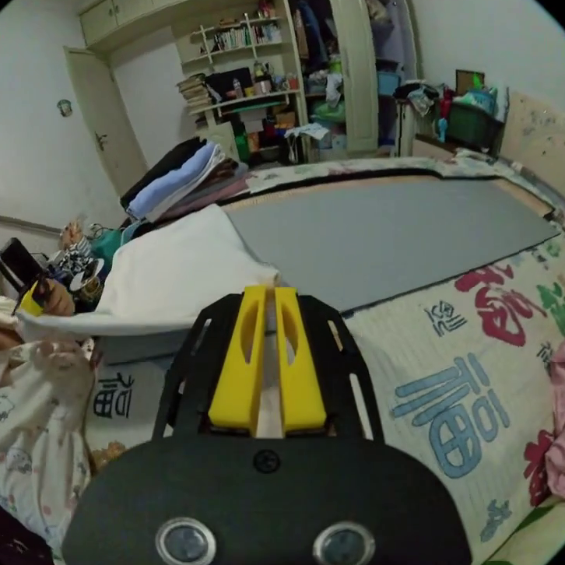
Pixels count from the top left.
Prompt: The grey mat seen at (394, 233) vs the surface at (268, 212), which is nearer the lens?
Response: The grey mat seen at (394, 233) is closest.

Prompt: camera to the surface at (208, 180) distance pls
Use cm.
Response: 101.2 cm, roughly.

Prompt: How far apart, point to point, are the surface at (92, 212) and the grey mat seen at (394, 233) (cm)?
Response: Estimated: 333.8 cm.

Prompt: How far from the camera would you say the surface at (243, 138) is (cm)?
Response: Its depth is about 340.3 cm.

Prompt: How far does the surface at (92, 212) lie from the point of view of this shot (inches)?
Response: 85.1 in, roughly.

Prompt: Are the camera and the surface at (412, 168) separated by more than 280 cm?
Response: No

